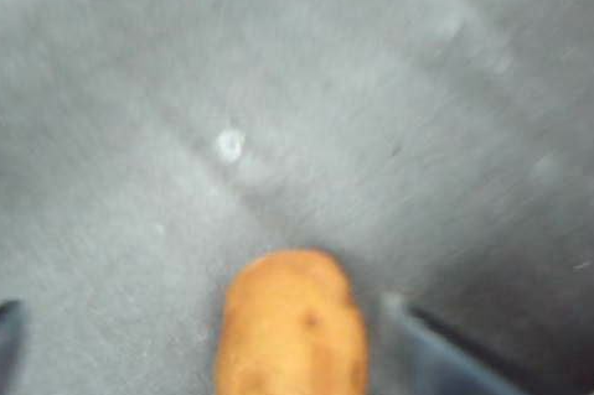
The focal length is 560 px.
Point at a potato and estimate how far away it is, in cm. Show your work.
Location: (289, 365)
Edges: (215, 370), (366, 370)
Size in the image = 366 - 215 = 151 px
Physical size ≈ 5.9 cm
Depth = focal length × physical size / size in the image = 560 × 5.9 / 151 = 21.9 cm
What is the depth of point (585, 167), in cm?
30.0
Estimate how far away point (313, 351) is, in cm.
21.0
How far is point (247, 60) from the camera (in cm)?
30.2
